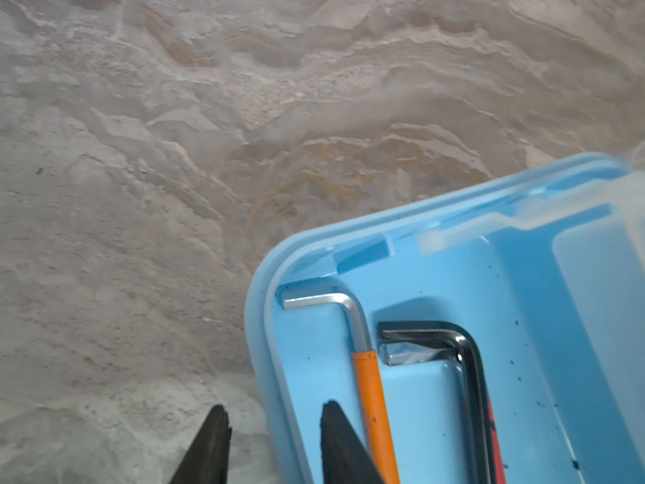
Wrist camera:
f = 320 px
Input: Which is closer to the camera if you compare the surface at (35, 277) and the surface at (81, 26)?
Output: The surface at (35, 277).
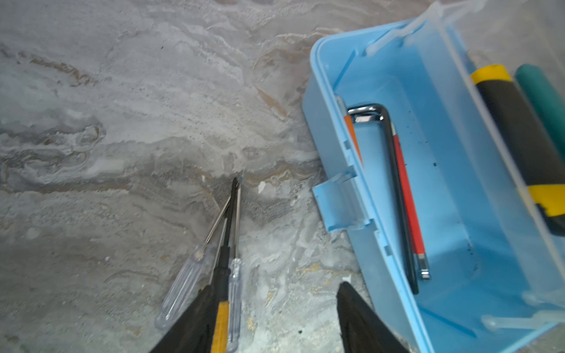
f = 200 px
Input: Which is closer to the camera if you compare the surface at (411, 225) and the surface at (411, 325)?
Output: The surface at (411, 325).
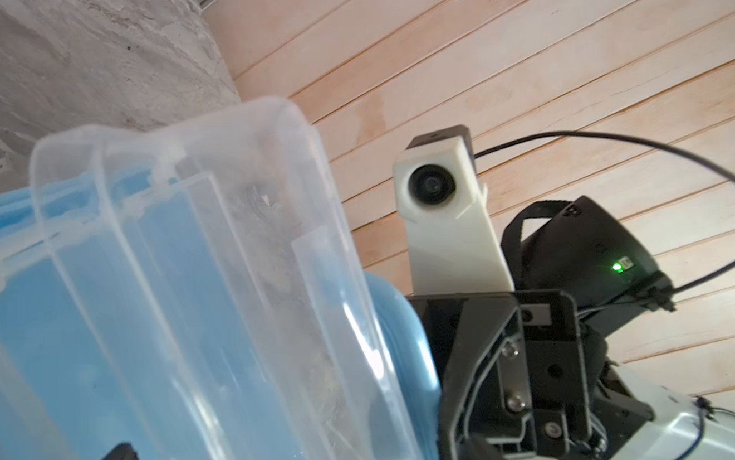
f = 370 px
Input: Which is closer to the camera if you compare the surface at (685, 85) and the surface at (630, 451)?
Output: The surface at (630, 451).
